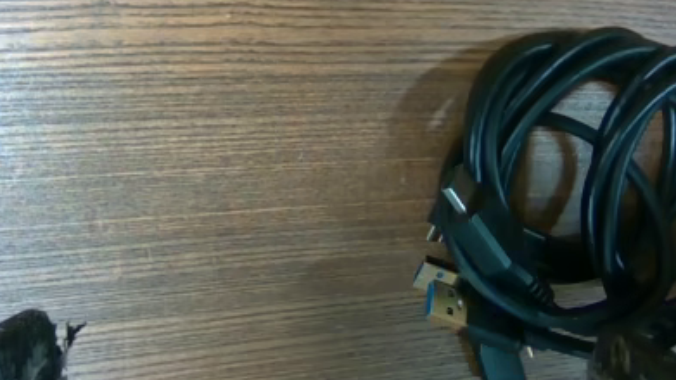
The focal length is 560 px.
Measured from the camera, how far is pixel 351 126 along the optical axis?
193mm

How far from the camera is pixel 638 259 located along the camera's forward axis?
213 millimetres

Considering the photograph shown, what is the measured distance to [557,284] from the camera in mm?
216

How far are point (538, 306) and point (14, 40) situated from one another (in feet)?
0.612

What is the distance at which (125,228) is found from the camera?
181mm

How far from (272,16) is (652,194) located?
0.496 feet

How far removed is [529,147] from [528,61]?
3.4cm

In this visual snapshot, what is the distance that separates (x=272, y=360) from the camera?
0.652 feet

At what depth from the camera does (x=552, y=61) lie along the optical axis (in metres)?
0.193

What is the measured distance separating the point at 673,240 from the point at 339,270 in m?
0.136

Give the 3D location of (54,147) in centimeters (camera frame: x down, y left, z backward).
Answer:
(-1.3, 8.8, -17.2)

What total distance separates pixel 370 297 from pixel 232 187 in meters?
0.063

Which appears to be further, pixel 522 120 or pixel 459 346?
pixel 459 346

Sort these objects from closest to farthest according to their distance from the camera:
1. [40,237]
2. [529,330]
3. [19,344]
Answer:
[19,344], [40,237], [529,330]

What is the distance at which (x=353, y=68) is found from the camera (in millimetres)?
190

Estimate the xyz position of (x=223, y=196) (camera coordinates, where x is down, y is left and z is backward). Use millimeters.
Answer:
(2, 38, -186)

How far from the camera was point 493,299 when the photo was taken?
18.6 cm

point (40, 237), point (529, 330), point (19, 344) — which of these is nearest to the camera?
point (19, 344)

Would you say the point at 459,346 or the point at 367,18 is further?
the point at 459,346

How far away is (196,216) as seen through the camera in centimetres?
18.5

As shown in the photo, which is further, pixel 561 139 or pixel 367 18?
pixel 561 139

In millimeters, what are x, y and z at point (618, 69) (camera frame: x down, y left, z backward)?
(-44, -102, -202)

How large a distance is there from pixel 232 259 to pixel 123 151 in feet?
0.165
